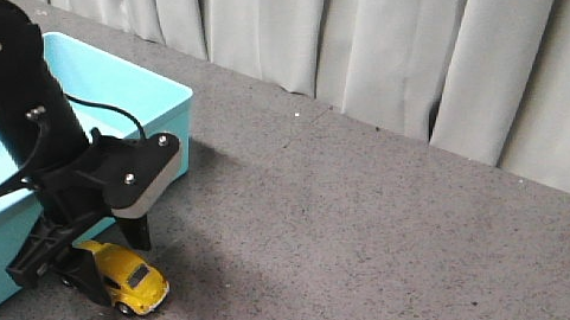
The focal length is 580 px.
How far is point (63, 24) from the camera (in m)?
0.967
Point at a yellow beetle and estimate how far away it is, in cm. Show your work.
Position in the image: (136, 286)
Edges: (108, 243), (150, 310)
Apparent size = √((150 − 108)² + (310 − 243)²) = 79 px
Real size ≈ 7.3 cm
Distance = focal length × real size / apparent size = 580 × 7.3 / 79 = 53.6 cm
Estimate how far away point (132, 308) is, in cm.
50.5
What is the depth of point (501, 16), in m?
0.553
